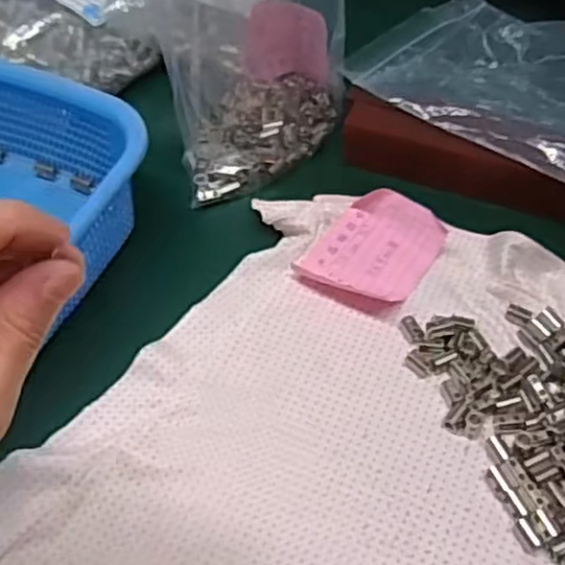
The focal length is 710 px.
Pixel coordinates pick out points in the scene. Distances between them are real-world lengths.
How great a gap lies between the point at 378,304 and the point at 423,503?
122 millimetres

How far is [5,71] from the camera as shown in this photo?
0.46m

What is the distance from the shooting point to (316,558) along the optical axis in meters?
0.33

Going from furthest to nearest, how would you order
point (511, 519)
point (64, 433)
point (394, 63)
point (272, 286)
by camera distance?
point (394, 63) → point (272, 286) → point (64, 433) → point (511, 519)

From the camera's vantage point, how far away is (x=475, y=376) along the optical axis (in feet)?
1.25

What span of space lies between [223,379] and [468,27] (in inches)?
13.81

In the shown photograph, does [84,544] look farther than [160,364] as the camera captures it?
No

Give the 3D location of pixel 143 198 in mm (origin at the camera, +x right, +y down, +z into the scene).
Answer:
(-90, -56, 478)

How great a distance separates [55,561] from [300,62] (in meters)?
0.36

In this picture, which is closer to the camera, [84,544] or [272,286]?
[84,544]

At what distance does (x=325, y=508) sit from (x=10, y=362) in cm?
19.2

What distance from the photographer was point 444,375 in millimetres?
387

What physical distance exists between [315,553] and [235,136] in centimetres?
28.6

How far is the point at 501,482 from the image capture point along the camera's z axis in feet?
1.13

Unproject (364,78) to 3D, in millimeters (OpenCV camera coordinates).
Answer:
(58, -141, 484)

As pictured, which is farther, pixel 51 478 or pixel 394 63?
pixel 394 63

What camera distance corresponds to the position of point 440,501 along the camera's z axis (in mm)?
347

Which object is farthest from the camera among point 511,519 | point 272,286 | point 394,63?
point 394,63

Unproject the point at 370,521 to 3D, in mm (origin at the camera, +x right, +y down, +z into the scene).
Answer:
(44, 117, 343)

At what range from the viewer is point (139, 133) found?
0.41 metres

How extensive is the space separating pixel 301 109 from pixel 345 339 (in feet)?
0.64

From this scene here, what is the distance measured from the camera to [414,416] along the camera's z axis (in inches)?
14.82

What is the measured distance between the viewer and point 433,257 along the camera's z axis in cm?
43.8
